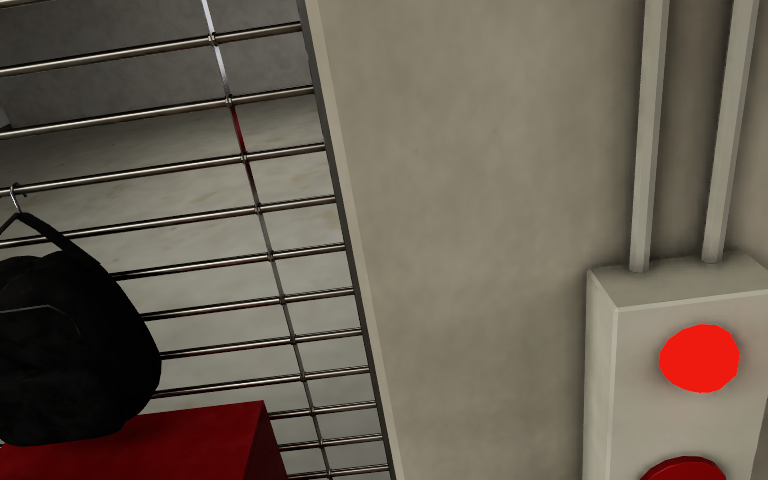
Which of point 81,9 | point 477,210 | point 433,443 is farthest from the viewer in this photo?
point 81,9

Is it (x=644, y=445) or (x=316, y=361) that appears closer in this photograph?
(x=644, y=445)

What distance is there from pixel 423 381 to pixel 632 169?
40.5 centimetres

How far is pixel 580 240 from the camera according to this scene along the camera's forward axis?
0.713m

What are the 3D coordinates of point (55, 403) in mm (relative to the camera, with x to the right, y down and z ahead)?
(-633, 315, 1074)

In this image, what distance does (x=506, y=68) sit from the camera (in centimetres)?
61.7

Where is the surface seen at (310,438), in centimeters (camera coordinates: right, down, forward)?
(-39.5, 106.6, 299.2)

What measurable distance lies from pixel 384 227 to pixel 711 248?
40.4cm

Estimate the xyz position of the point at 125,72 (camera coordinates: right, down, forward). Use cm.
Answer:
(-573.7, -371.8, 1237.1)

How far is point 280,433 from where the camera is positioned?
3.056 m

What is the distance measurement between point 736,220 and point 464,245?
1.125 ft

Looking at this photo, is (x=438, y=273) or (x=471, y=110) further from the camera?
(x=438, y=273)

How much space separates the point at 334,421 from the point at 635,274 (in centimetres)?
263.2

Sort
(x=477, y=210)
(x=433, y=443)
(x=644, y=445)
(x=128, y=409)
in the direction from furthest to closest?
1. (x=128, y=409)
2. (x=433, y=443)
3. (x=644, y=445)
4. (x=477, y=210)

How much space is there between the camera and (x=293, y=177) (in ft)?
22.604

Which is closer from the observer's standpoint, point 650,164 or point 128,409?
point 650,164

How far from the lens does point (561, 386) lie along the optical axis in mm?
821

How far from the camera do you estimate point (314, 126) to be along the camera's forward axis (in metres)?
9.008

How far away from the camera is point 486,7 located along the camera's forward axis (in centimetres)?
58.9

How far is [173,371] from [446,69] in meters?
3.575

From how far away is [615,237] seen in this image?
2.335 ft

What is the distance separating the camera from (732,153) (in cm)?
63.0

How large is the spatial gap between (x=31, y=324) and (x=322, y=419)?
2265mm
